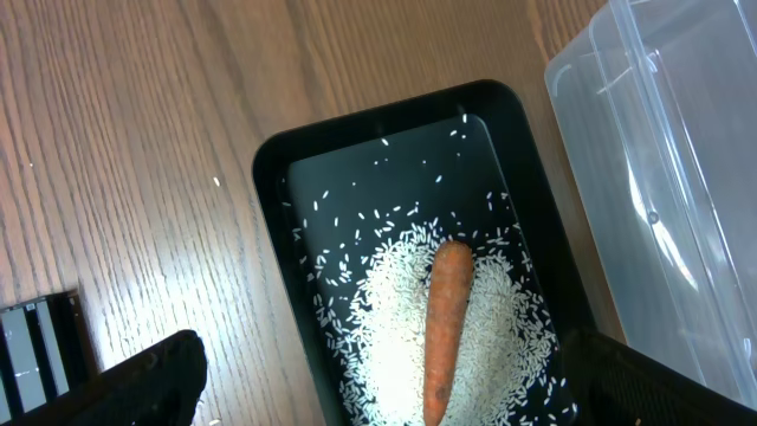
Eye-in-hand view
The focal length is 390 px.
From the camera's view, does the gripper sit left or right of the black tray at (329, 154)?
Right
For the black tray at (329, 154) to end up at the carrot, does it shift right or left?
Right
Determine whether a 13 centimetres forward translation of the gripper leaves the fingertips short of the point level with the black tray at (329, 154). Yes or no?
Yes
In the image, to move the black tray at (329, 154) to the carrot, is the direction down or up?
Down
